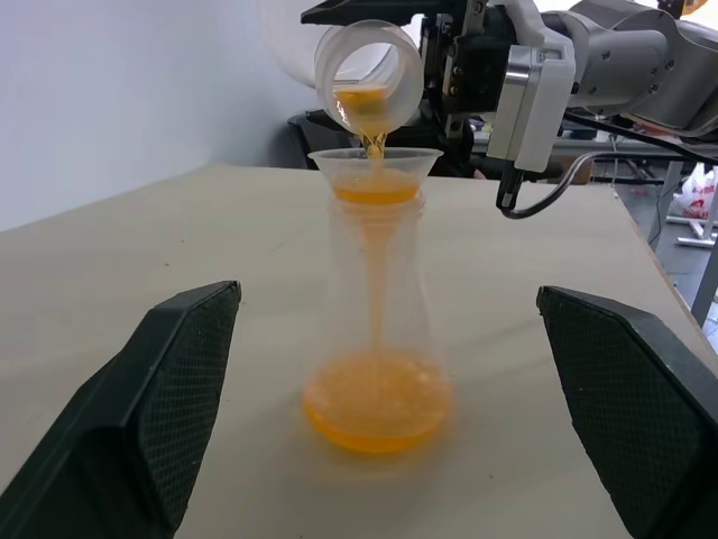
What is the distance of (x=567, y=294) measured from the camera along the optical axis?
3.64 inches

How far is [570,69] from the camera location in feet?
0.573

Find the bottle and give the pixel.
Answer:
[377, 327]

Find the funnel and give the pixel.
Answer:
[377,171]

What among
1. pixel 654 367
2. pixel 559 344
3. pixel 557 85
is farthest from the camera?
pixel 557 85

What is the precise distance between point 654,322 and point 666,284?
1.479 ft

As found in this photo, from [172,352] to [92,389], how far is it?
1.1 cm

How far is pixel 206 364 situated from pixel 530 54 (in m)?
0.184

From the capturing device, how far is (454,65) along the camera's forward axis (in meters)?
0.212

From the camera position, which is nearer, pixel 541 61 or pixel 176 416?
pixel 176 416

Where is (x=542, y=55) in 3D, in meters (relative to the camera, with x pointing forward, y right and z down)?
(0.185, 0.078, -0.092)

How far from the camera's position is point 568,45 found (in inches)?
7.48

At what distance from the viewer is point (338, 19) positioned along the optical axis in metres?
0.212

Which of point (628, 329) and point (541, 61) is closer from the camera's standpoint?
point (628, 329)

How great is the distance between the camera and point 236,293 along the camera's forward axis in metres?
0.102

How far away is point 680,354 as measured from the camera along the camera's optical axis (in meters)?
0.066

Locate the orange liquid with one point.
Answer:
(377, 407)

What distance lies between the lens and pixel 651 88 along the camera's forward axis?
272 millimetres

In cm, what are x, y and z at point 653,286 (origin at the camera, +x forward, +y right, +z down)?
(43.8, 29.7, 1.5)
